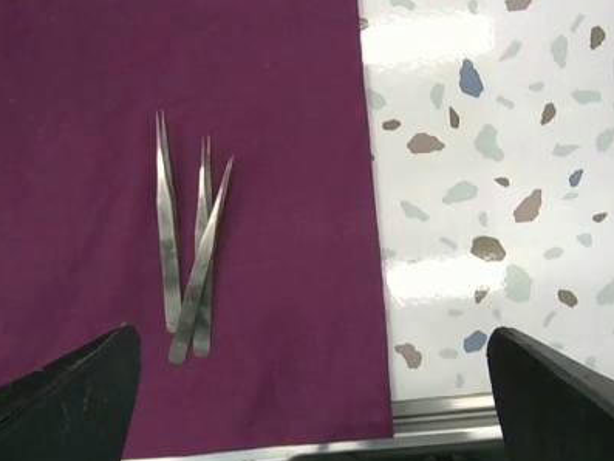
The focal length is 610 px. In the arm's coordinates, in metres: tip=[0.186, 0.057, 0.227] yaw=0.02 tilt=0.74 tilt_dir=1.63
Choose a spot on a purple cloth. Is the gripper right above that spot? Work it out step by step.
Purple cloth: pixel (5, 36)
Where the gripper would land: (331, 248)
Gap right in the image ≈ -0.185 m
Gap up in the image ≈ 0.123 m
Image right, in the arm's axes = (cos(yaw), sin(yaw)) = (cos(0.02), sin(0.02)) = (1.000, 0.020)
Image up, in the arm's axes = (-sin(yaw), cos(yaw)) = (-0.020, 1.000)
Move = gap right · image right + gap up · image up = -0.185 · (1.000, 0.020) + 0.123 · (-0.020, 1.000) = (-0.187, 0.119) m
Goal = tip + move = (0.186, 0.057) + (-0.187, 0.119) = (-0.001, 0.176) m
Distance to move = √((-0.187)² + 0.119²) = 0.222 m
Lined up (within 0.02 m)? 0.222 ≥ 0.02, so no
